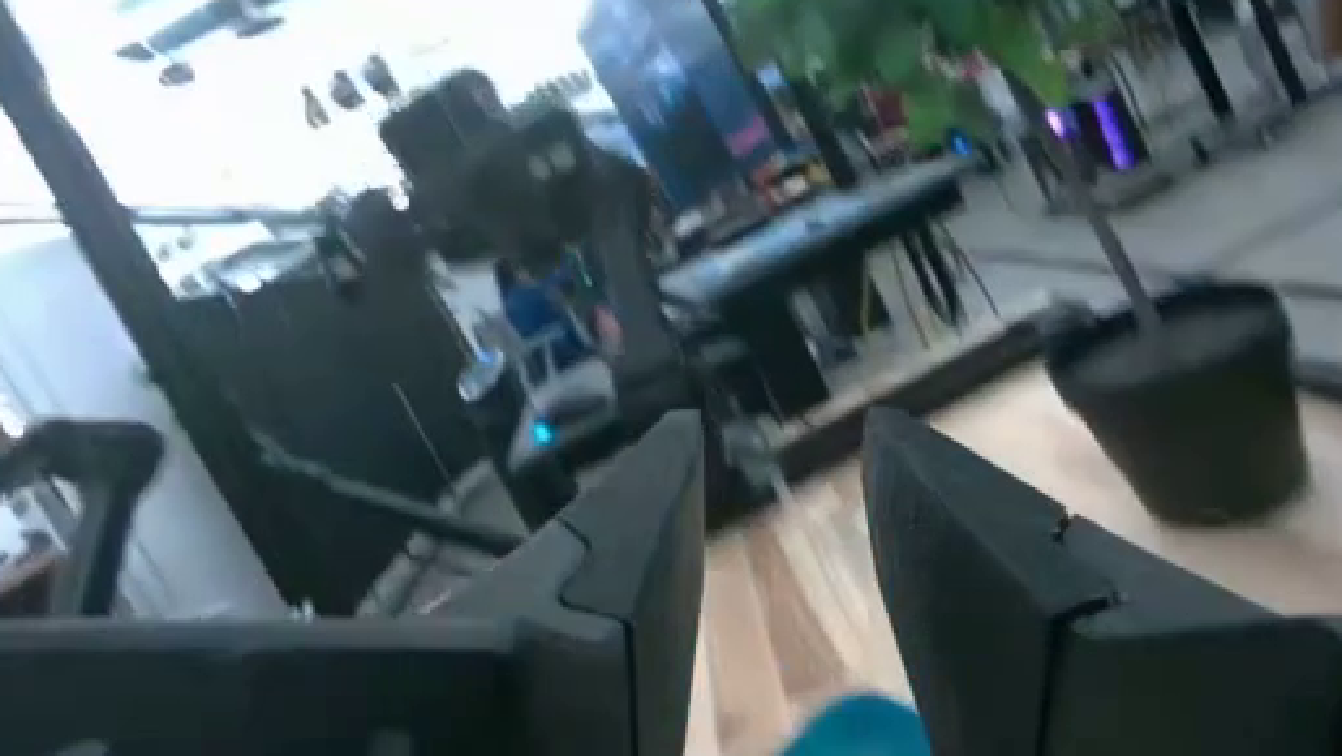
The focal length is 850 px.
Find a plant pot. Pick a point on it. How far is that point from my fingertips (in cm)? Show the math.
Where the fingertips would meet: pixel (786, 437), depth ≈ 10.9 cm
Plant pot: pixel (1184, 394), depth ≈ 40.6 cm
Ahead = object depth - fingertip depth = 40.6 - 10.9 = 29.7 cm
Right of the fingertips ≈ 22.1 cm
Down from the fingertips ≈ 3.1 cm
Straight-line distance = sqrt(ahead^2 + right^2 + down^2) = sqrt(29.7^2 + 22.1^2 + 3.1^2) = 37.1 cm
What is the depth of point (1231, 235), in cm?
327.5
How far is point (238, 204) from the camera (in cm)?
395.6
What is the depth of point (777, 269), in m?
1.171
